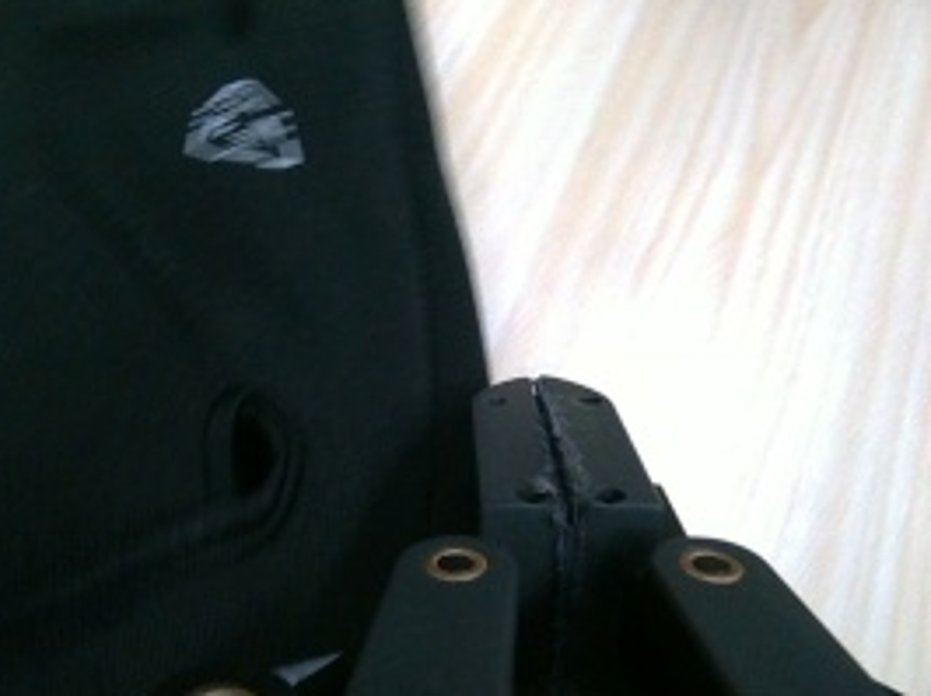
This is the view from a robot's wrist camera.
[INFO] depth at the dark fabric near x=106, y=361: 4in
